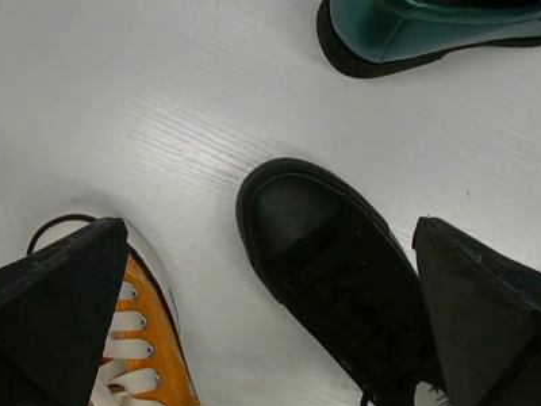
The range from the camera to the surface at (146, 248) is 356 millimeters.
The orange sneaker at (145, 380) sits 302 millimeters from the camera.
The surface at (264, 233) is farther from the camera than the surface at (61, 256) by 218 millimeters.
